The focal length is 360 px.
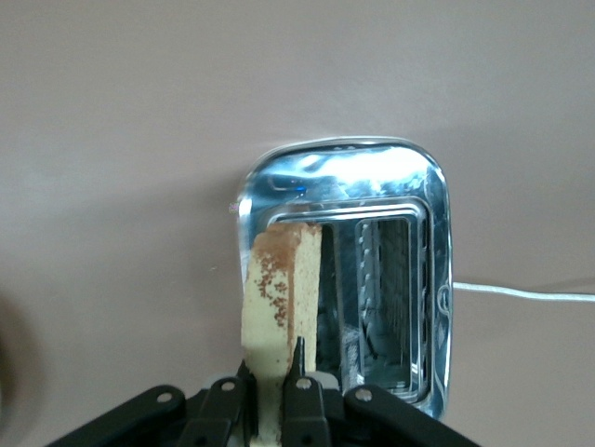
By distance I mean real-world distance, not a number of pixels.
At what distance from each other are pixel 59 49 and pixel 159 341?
1.192ft

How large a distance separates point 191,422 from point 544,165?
47.2 cm

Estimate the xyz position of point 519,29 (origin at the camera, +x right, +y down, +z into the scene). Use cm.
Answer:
(24.3, -21.6, 39.4)

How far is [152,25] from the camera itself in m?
0.394

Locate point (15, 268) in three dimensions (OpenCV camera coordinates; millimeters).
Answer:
(-356, 55, 446)

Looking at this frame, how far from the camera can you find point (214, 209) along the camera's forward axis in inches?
17.01

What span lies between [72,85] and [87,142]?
6.5 centimetres

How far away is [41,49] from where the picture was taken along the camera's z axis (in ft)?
1.310

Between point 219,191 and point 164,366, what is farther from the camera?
point 164,366

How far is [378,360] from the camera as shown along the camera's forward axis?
0.317 m

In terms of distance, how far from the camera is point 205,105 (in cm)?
41.0

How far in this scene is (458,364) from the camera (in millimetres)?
469

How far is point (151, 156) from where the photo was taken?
0.421 m

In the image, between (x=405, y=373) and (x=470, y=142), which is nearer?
(x=405, y=373)

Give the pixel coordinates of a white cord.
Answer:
[520, 292]

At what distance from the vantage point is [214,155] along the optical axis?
0.420 metres

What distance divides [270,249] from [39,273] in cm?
43.4

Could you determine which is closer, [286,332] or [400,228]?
[286,332]
